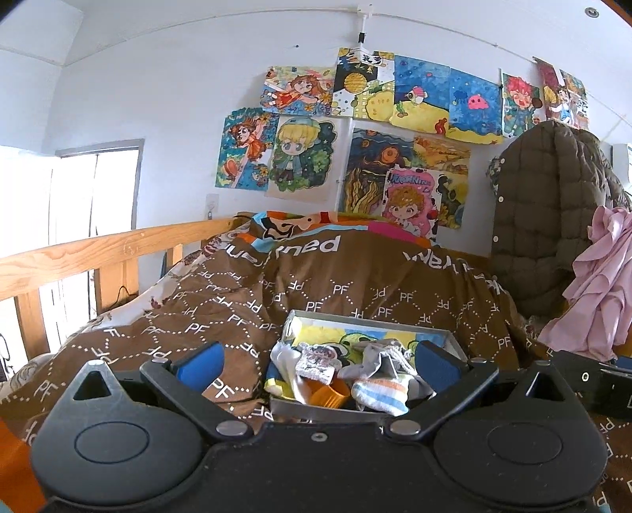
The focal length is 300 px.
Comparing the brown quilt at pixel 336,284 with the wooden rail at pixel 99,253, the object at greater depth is the brown quilt.
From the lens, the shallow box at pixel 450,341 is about 23 inches away.
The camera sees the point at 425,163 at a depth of 44 inches.
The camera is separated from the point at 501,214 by 34 inches.
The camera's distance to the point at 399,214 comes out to 46 inches.
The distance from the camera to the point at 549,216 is 27 inches.
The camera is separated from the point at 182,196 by 50 inches.
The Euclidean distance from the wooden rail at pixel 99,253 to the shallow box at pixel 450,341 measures 28 inches.
